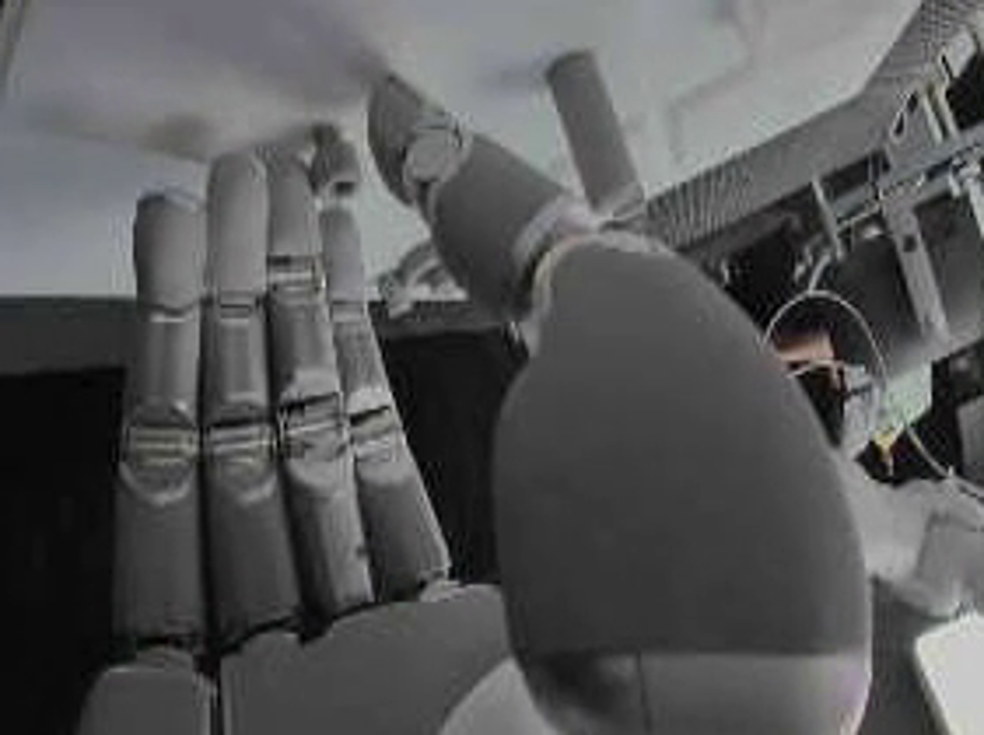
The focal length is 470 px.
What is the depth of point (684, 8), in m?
0.135
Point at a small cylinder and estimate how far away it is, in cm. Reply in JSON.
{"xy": [583, 127], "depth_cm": 12.4}
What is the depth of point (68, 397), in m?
0.236
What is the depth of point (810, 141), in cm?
37.9
